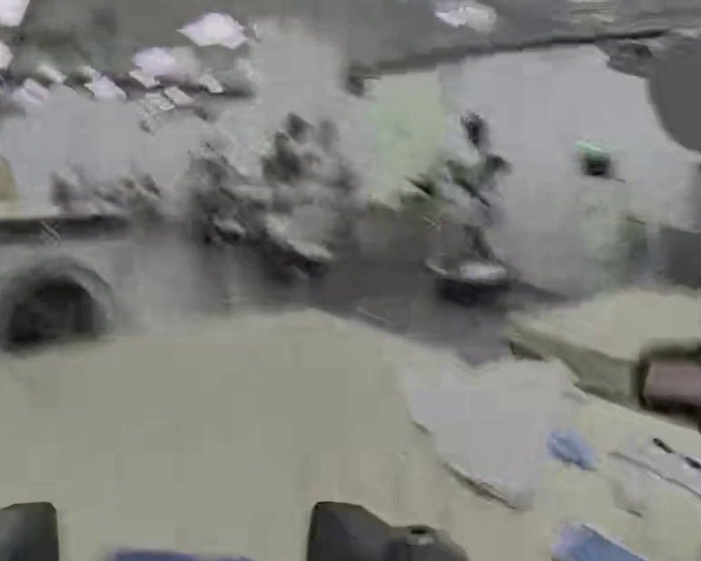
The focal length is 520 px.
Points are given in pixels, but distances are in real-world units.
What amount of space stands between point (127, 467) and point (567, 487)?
0.600m

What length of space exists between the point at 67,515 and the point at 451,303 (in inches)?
165.43

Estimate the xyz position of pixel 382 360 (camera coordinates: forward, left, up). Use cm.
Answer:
(112.8, -7.4, -17.2)

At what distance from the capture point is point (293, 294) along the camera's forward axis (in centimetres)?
454.6

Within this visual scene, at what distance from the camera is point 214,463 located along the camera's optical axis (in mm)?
658

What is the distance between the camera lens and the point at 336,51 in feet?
24.723

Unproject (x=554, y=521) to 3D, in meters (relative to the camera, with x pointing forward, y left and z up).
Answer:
(0.590, -0.273, -0.288)

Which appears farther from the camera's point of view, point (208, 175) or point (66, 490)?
point (208, 175)

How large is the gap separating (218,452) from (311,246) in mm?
4335

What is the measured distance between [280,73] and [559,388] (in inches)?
271.09

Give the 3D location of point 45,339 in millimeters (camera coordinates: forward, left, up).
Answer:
(1494, 995, -205)

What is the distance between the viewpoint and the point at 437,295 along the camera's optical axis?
461.4cm

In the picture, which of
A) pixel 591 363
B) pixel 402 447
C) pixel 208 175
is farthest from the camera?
pixel 208 175

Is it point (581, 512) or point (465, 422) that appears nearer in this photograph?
point (581, 512)

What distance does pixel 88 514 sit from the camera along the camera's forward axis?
49.7cm

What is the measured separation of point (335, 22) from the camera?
24.435 feet

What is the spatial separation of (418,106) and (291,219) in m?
1.961

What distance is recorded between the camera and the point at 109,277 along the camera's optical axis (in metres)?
1.586

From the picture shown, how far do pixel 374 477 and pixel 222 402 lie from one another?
315 millimetres

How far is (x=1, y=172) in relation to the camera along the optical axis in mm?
6584

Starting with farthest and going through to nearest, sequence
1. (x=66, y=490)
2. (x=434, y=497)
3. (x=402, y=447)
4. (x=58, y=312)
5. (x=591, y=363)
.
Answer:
1. (x=591, y=363)
2. (x=58, y=312)
3. (x=402, y=447)
4. (x=434, y=497)
5. (x=66, y=490)

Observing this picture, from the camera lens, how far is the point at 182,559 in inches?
17.84

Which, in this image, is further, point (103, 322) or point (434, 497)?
point (103, 322)
